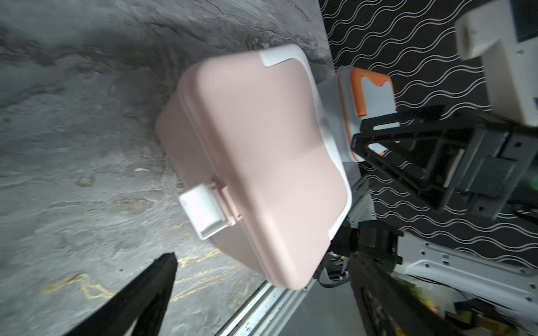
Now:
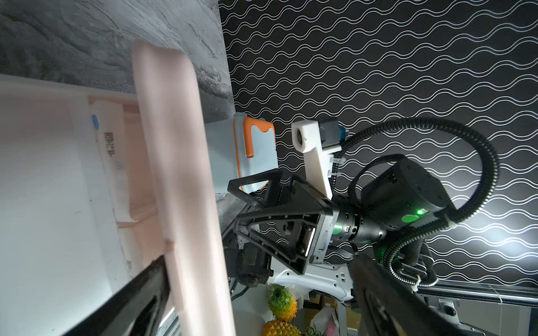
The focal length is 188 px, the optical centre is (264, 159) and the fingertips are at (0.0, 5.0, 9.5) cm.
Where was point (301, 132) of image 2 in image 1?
[466, 21]
